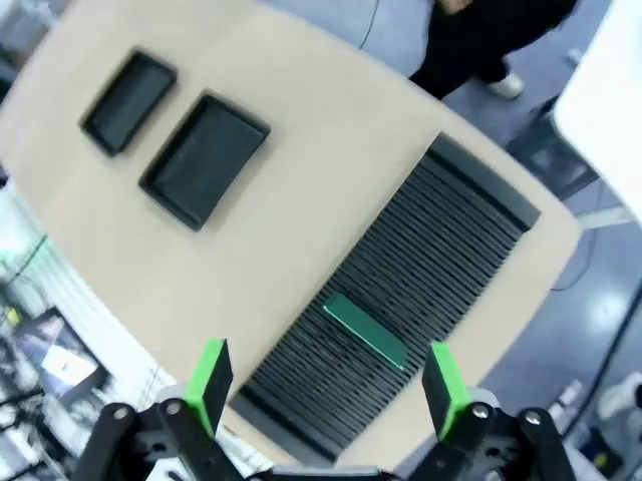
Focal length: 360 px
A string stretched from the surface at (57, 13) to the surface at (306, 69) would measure 1.84 m.
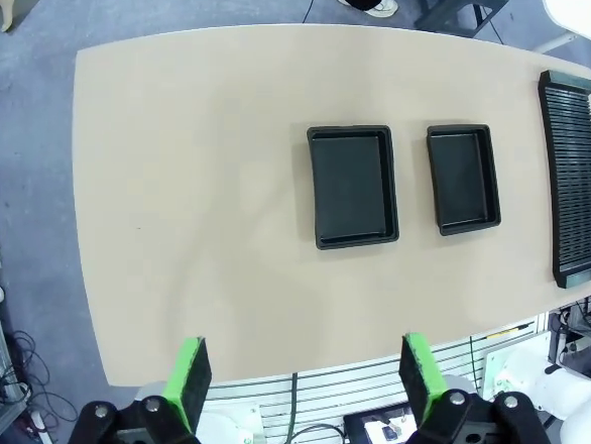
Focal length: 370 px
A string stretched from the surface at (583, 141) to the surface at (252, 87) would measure 0.75 m.
